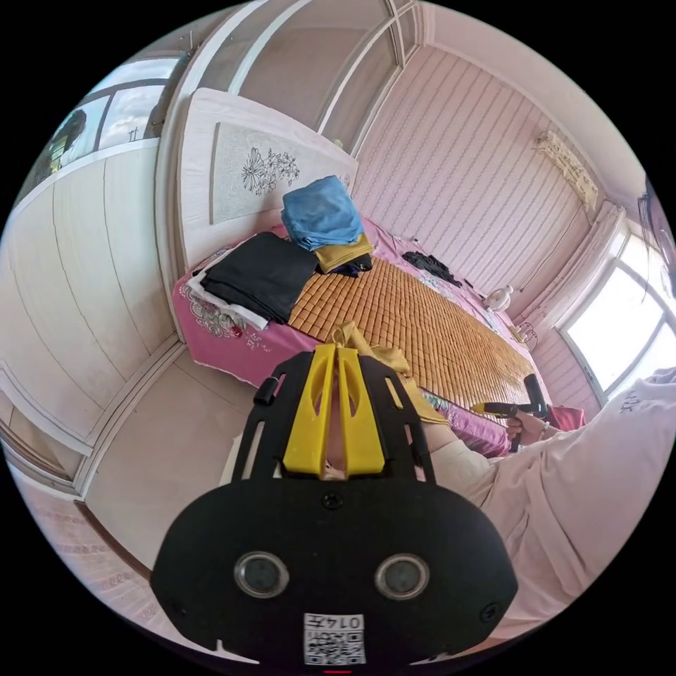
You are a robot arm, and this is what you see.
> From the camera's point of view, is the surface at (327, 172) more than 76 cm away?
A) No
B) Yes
B)
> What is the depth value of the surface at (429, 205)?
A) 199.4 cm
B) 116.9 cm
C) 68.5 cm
A)
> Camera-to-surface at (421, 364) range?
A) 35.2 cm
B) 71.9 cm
B)
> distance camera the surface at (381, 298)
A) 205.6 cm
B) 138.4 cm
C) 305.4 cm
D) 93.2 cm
D)
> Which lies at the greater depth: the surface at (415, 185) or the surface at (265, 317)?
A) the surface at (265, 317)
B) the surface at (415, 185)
B)
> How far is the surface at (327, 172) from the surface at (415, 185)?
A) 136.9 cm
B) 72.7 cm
A)
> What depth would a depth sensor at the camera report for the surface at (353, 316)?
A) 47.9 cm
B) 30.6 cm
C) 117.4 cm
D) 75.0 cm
D)
